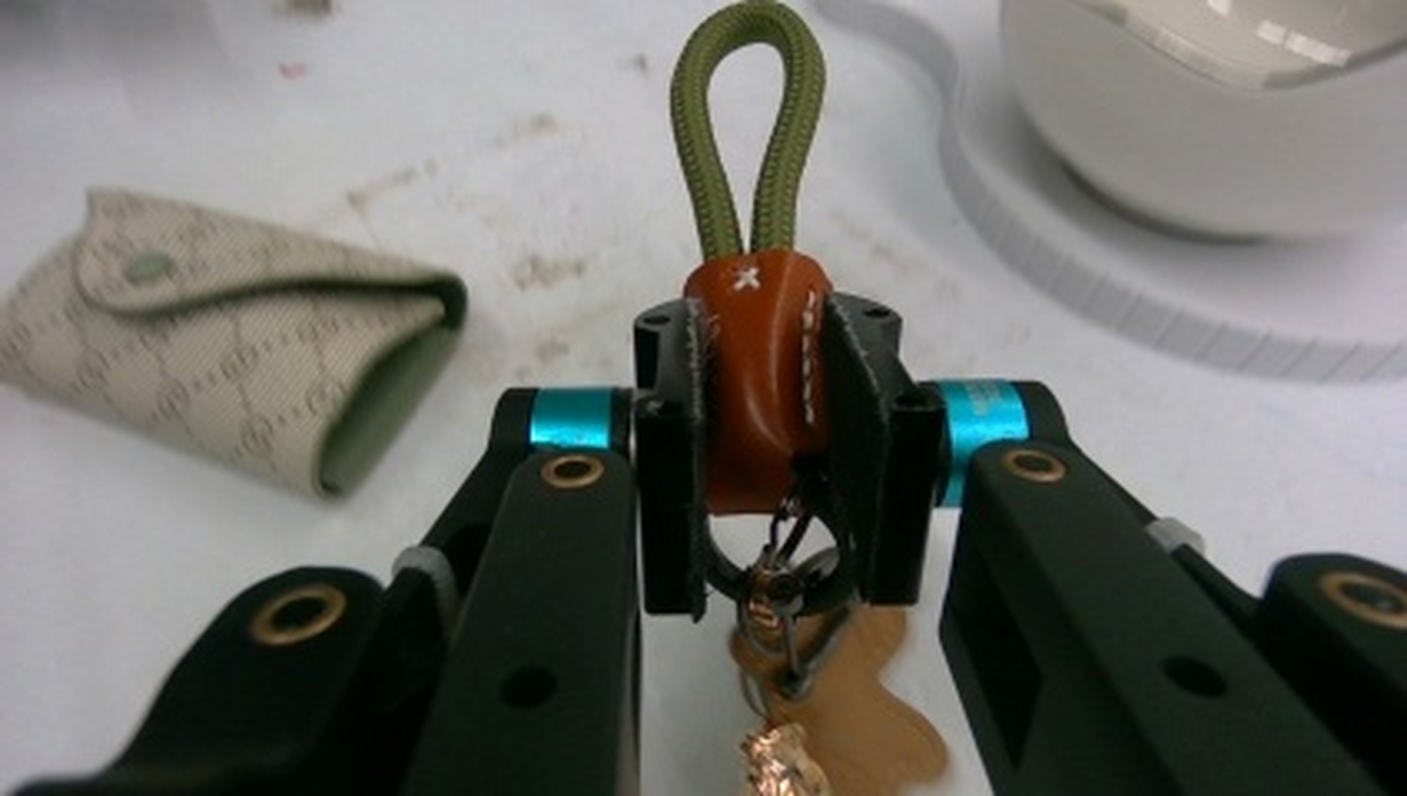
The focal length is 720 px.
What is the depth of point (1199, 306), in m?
0.18
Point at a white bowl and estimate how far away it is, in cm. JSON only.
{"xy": [1219, 107], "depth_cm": 14.8}
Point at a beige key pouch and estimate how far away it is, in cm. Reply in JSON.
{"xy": [247, 336], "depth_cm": 16.1}
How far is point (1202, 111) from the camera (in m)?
0.15
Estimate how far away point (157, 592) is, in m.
0.16
